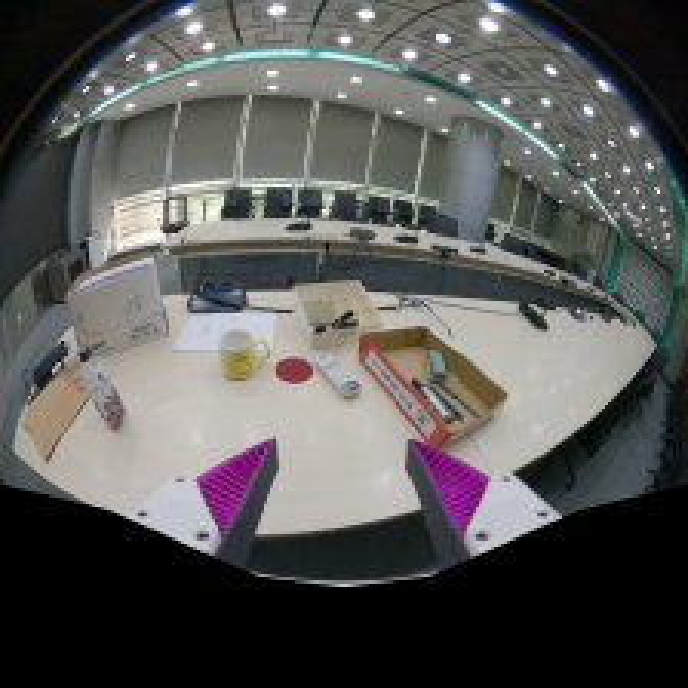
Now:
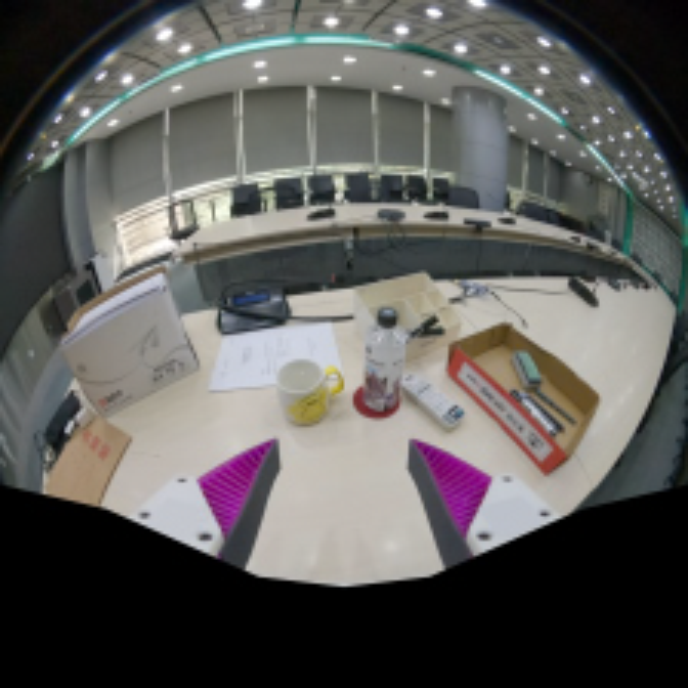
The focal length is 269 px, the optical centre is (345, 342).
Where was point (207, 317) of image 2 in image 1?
[181, 299]
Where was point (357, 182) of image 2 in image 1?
[345, 200]
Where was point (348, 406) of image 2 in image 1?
[271, 371]
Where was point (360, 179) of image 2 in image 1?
[348, 198]
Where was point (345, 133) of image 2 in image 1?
[341, 151]
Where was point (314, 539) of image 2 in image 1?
[221, 456]
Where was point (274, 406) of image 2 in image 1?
[217, 365]
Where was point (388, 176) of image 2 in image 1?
[376, 198]
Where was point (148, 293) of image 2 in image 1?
[140, 268]
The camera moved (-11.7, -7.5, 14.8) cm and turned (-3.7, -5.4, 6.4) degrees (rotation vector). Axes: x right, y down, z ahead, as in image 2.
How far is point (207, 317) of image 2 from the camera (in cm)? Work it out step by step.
Match in image 1: (181, 299)
Lens distortion: too large to triangulate
Estimated depth ~ 76.0 cm
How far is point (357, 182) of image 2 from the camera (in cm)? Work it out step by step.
Match in image 1: (345, 200)
Lens distortion: too large to triangulate
Estimated depth ~ 438.0 cm
